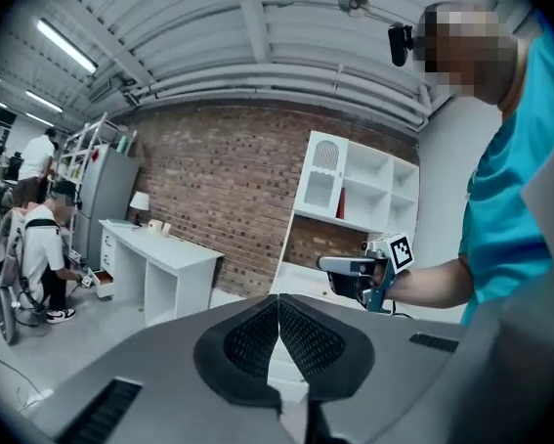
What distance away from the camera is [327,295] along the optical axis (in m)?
0.822

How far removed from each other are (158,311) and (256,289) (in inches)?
33.90

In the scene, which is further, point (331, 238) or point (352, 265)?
point (331, 238)

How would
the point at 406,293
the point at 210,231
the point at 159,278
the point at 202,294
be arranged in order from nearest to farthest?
the point at 406,293 → the point at 159,278 → the point at 202,294 → the point at 210,231

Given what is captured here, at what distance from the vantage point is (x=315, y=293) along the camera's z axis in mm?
836

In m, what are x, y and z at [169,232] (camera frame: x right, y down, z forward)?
(-1.184, 0.108, 1.429)

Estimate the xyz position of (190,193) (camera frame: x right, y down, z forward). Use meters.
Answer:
(-0.925, -0.310, 1.440)

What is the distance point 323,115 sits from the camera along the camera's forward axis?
138.3 centimetres

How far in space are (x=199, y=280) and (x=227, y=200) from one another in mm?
758

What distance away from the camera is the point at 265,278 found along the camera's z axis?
1.311m

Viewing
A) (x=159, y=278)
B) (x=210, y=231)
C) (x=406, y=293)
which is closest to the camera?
(x=406, y=293)

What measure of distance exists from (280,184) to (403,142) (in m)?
1.536

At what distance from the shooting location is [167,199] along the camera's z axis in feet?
4.805

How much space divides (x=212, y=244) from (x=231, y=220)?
30.6cm

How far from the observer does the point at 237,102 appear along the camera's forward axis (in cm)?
149.0

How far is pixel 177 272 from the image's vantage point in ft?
2.539

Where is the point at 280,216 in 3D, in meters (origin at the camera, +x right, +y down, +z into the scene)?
(0.035, -0.049, 1.341)

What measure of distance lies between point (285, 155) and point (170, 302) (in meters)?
1.674

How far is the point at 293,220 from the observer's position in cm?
132.3

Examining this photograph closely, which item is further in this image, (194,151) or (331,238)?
(194,151)

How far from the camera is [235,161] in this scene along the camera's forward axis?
141.9 cm

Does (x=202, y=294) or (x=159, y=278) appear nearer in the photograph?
(x=159, y=278)

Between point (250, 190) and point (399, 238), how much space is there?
1288mm
